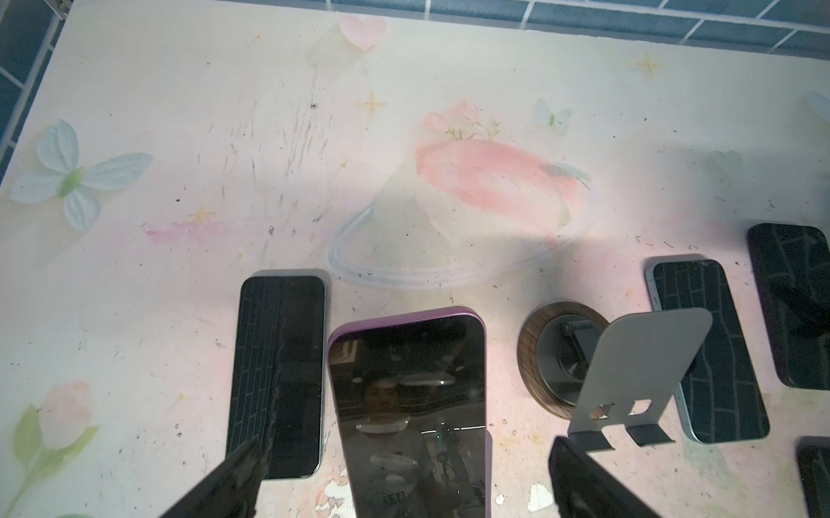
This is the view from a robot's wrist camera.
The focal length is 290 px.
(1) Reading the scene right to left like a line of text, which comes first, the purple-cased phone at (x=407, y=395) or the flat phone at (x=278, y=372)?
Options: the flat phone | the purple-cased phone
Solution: the purple-cased phone
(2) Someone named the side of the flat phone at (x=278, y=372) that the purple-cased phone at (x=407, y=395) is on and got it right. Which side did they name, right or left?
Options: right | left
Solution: right
